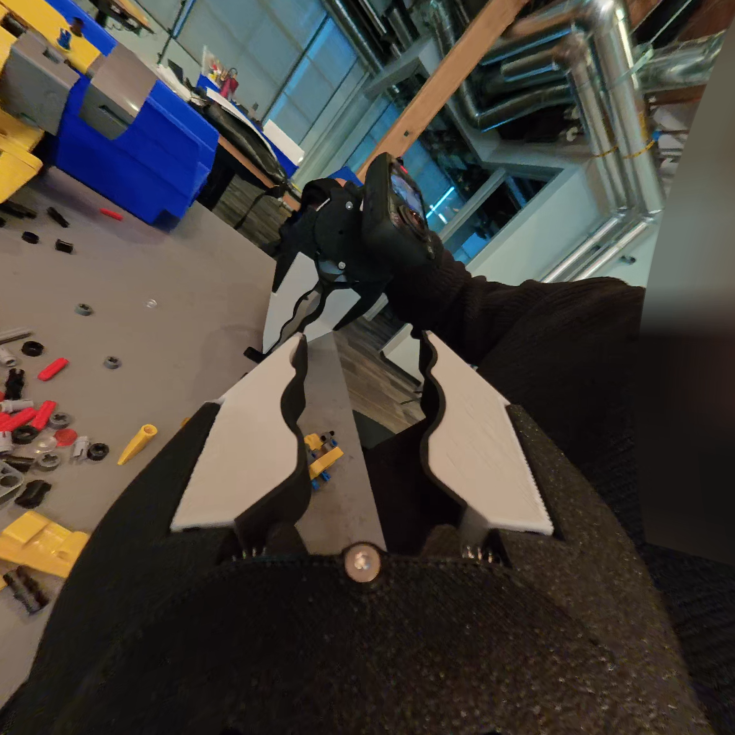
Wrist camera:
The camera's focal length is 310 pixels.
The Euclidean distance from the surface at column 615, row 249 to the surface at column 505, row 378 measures 299.6 cm.
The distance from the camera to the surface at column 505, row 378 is 32.2 cm.
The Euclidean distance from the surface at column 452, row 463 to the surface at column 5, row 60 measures 29.8 cm.
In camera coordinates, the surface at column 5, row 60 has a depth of 16.4 cm.
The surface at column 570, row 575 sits 5.4 cm from the camera.
